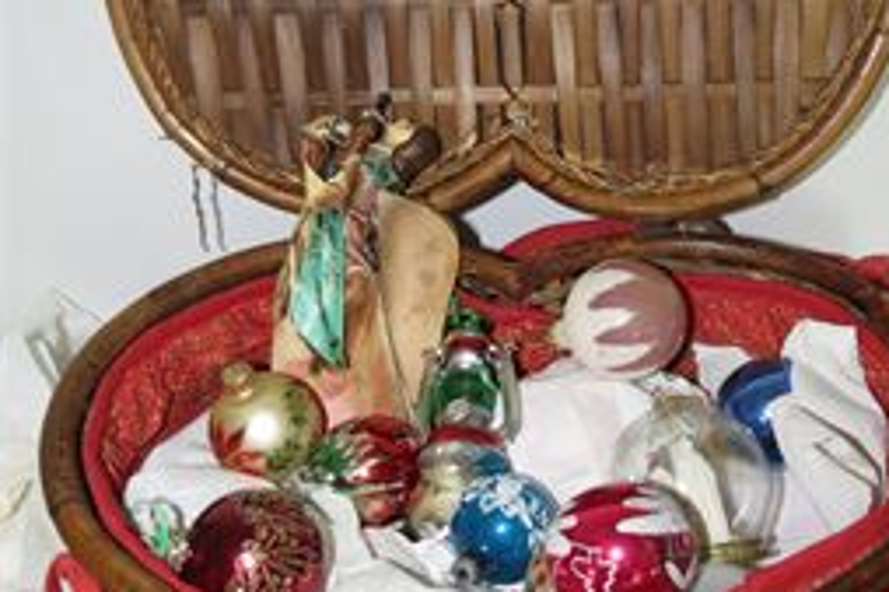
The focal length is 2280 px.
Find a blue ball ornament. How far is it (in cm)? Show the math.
Position in the image: (502, 527)
Opposite edges: (467, 579), (530, 478)
Apparent span = √((530 − 467)² + (579 − 478)²) = 119 px
True span ≈ 4.6 cm
Depth = focal length × true span ÷ apparent span = 2280 × 4.6 ÷ 119 = 88.1 cm
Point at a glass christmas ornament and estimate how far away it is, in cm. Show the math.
Position in the image: (705, 471)
Opposite edges: (649, 411), (768, 548)
Apparent span = √((768 − 649)² + (548 − 411)²) = 181 px
True span ≈ 7.1 cm
Depth = focal length × true span ÷ apparent span = 2280 × 7.1 ÷ 181 = 89.4 cm
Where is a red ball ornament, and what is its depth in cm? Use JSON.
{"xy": [617, 562], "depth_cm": 82.1}
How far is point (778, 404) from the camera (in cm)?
94.4
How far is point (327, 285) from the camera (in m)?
0.920
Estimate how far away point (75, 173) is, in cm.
108.4
